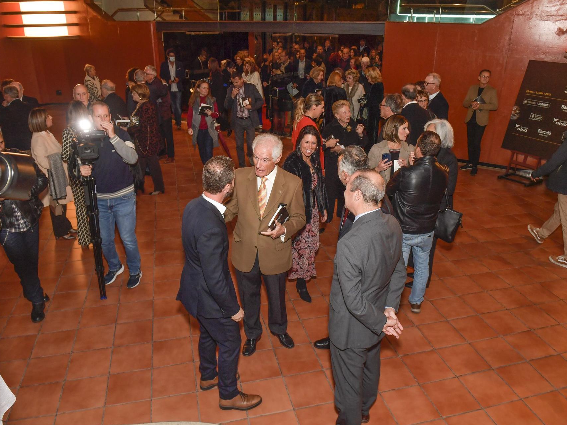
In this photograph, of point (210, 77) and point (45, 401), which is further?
point (210, 77)

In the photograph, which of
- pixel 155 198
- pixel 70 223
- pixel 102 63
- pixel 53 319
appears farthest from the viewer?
pixel 102 63

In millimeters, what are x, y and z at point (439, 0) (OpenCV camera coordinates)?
(2983, -4060, 8655)

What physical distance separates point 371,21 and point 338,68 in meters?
1.21

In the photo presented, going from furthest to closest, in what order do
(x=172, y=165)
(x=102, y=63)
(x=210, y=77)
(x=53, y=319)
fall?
(x=102, y=63)
(x=210, y=77)
(x=172, y=165)
(x=53, y=319)

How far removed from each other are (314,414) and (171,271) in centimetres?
250

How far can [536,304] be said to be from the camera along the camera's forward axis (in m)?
4.51

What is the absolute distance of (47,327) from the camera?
4.07 m

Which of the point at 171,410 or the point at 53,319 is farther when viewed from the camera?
the point at 53,319

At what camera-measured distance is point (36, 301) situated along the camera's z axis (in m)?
4.15

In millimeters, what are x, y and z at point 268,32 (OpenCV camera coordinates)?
(-358, -4338, 10880)

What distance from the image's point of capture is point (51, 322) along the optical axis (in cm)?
415

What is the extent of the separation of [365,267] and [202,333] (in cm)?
134

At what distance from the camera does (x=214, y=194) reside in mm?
2730

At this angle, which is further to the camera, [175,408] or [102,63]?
[102,63]

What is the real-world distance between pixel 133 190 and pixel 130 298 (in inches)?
43.1

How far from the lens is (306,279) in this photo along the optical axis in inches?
179

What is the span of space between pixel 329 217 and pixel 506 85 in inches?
186

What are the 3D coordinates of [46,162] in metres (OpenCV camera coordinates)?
(-2.54, -0.53, 4.83)

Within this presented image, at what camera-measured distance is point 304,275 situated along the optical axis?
4.46m

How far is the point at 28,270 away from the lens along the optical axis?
4.00m

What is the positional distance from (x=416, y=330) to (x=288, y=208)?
174cm

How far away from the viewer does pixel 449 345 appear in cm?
389
